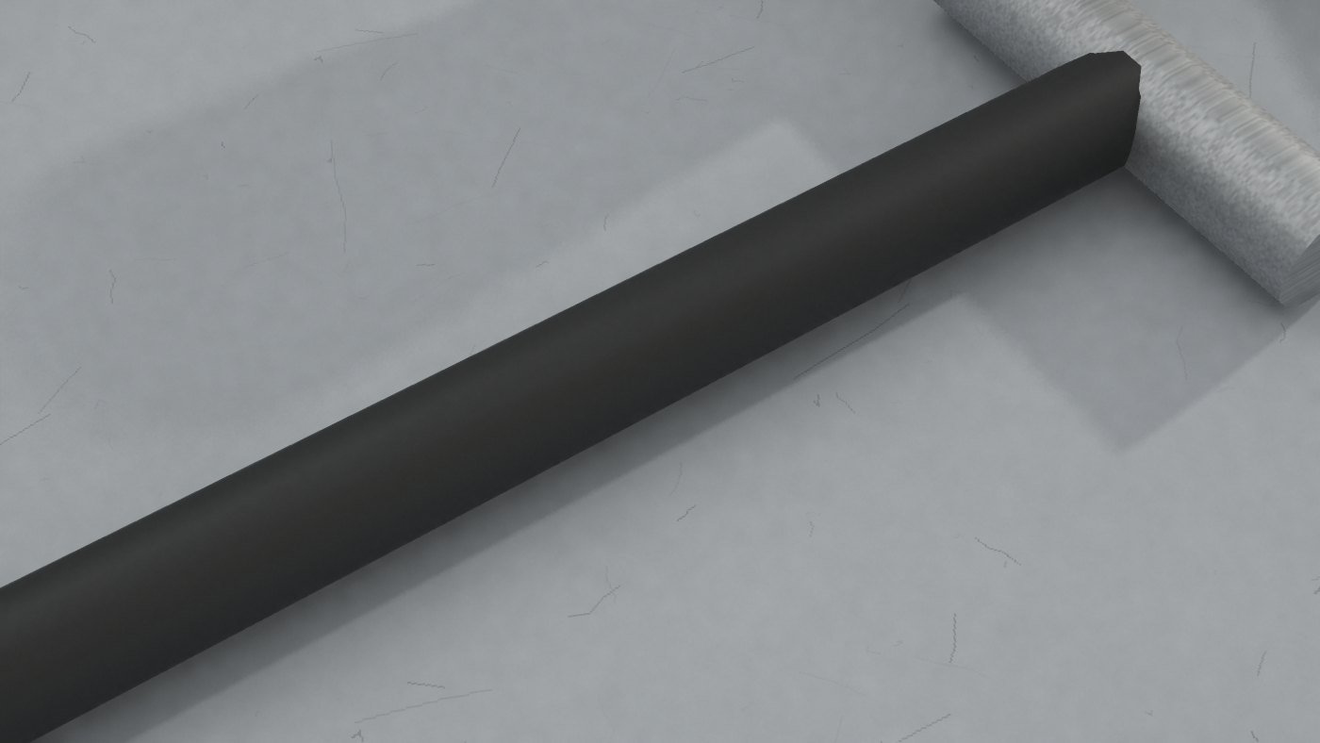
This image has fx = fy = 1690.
Input: If I'm looking through this camera, how far away is pixel (x=1221, y=57)? Report lengths in cm.
Output: 38.5
Input: If I'm looking through this camera, how far away is pixel (x=436, y=523)? Report lengths in cm.
Output: 29.7
Input: If I'm looking through this camera, how far away is pixel (x=468, y=340)? Report lengths in cm.
Output: 33.5
Input: If I'm looking through this camera, how far away is pixel (x=1024, y=561)? Report lengths in cm.
Output: 30.3
